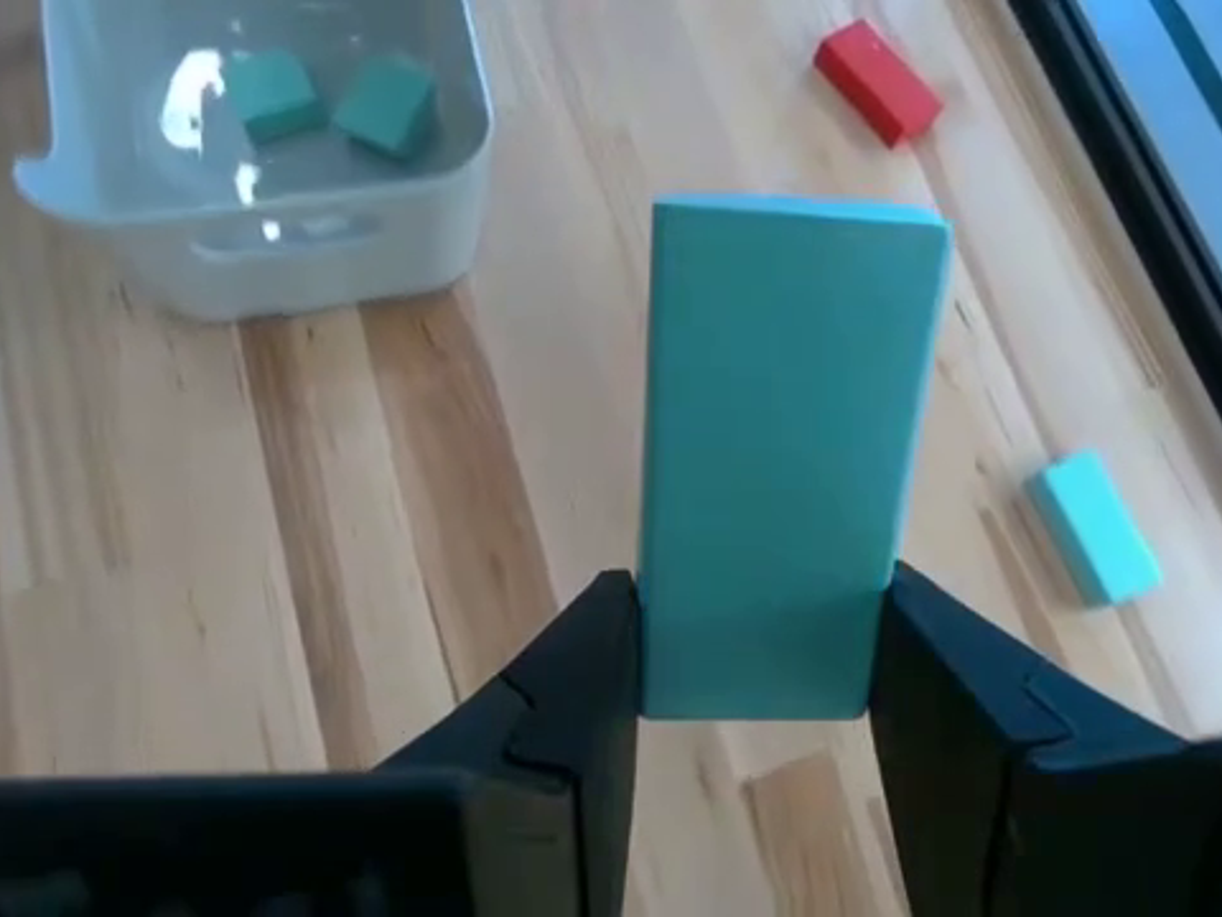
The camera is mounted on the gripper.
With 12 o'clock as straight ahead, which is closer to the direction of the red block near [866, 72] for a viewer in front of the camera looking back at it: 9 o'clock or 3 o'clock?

9 o'clock

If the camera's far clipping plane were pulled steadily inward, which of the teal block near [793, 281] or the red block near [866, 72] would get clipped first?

The red block

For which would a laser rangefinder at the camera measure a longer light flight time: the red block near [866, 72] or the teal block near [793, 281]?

The red block

